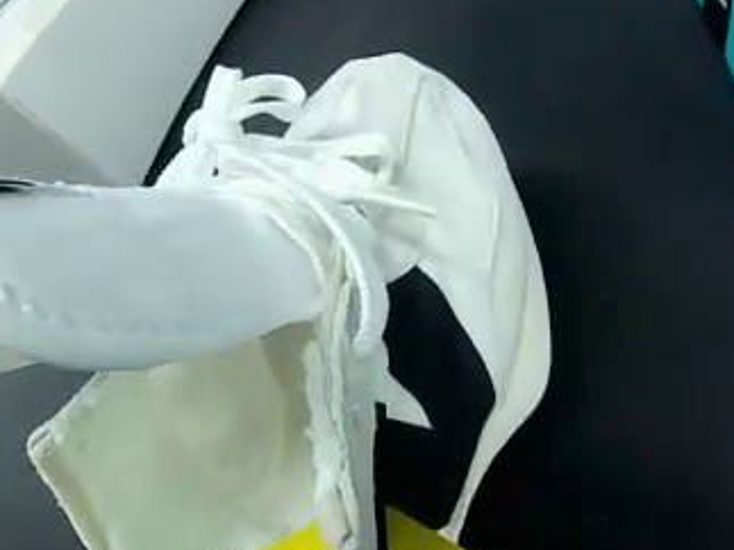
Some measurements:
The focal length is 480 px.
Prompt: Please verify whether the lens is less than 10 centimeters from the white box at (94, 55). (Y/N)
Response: N.

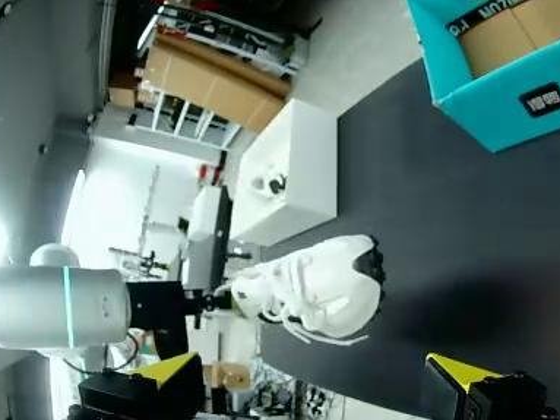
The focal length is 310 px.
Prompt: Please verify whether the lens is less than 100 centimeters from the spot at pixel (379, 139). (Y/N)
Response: Y.

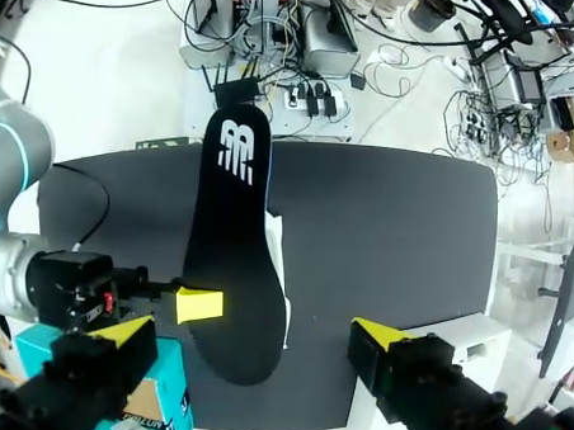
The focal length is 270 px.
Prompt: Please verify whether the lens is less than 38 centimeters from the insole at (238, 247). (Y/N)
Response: Y.

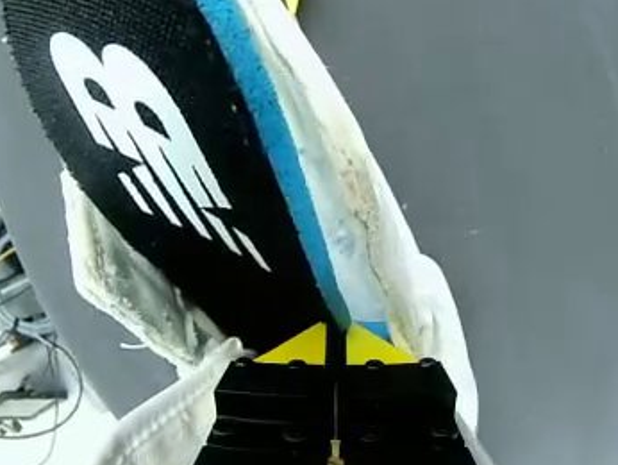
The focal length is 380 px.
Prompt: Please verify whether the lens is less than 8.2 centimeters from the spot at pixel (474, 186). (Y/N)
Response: N.

